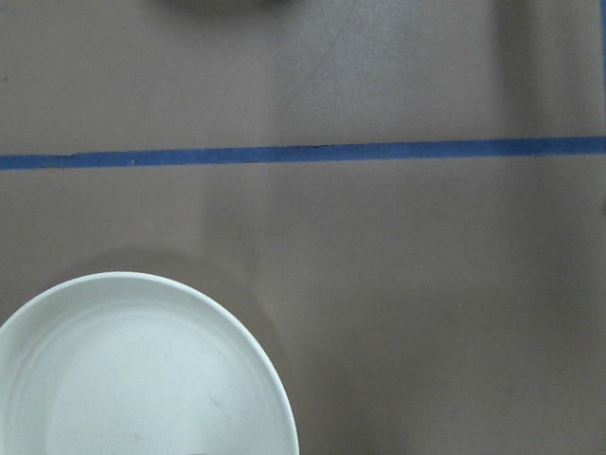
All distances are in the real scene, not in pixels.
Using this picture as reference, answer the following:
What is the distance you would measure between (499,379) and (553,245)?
0.082 metres

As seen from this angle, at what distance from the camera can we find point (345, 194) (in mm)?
263

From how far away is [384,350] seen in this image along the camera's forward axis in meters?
0.256

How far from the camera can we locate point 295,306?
0.866 feet

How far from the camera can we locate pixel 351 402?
25.7 cm

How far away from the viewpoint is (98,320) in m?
0.272

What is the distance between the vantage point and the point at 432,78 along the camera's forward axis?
10.27 inches

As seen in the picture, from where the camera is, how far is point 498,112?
0.838ft

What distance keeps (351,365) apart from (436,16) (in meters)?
0.214

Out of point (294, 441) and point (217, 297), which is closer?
point (294, 441)

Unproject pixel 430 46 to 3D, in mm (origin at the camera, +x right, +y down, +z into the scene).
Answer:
(76, -107, 262)

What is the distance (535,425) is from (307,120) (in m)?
0.219

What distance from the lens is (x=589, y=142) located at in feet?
0.816

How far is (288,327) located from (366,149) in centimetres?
11.7

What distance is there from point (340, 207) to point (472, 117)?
9.3cm

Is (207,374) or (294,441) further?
(207,374)

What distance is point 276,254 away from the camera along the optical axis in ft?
0.875

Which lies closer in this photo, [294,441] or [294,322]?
[294,441]

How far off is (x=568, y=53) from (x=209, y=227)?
236mm

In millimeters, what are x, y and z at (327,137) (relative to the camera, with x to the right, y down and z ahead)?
(14, -54, 266)

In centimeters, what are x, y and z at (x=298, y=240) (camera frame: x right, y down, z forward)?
(-0.3, 0.9, 26.6)
